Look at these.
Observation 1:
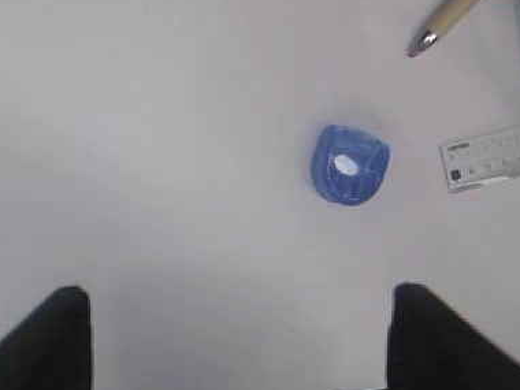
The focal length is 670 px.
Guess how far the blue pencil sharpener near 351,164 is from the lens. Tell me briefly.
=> Roughly 35.2 cm from the viewpoint.
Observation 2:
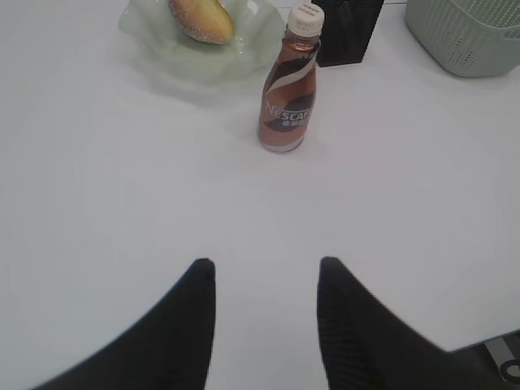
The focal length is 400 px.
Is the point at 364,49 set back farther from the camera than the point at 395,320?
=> Yes.
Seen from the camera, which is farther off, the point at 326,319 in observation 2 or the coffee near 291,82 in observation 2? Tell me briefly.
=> The coffee near 291,82 in observation 2.
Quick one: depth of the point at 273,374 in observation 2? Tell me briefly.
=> Maybe 32.6 cm.
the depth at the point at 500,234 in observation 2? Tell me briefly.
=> Looks like 43.9 cm.
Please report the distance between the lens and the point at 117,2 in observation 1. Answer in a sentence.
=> The camera is 33.2 cm from the point at 117,2 in observation 1.
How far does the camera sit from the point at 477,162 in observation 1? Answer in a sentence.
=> Its depth is about 39.4 cm.
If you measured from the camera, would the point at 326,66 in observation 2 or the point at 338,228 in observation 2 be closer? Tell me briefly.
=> Going with the point at 338,228 in observation 2.
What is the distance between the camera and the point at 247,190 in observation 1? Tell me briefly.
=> Roughly 35.9 cm from the viewpoint.
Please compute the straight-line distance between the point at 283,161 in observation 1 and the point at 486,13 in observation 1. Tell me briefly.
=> 14.7 cm
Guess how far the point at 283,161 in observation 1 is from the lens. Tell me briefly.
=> Close to 36.3 cm.
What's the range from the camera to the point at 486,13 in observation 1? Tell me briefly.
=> Around 38.9 cm.
